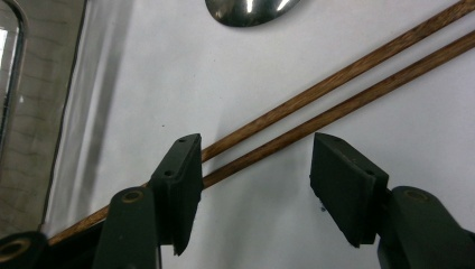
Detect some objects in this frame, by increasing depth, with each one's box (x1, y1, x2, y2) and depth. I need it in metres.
- brown wooden chopstick: [204, 31, 475, 187], 0.115 m
- brown wooden chopstick: [202, 0, 475, 161], 0.115 m

